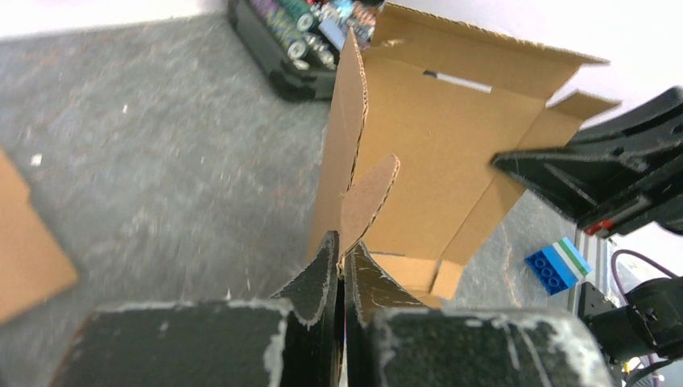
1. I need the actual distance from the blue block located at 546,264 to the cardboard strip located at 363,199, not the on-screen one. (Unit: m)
about 0.520 m
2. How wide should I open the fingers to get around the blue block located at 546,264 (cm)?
about 4.3 cm
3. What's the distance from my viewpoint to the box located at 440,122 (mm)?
about 255 mm
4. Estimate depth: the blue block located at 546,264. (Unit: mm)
about 523 mm
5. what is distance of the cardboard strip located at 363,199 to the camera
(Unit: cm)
about 10.9 cm
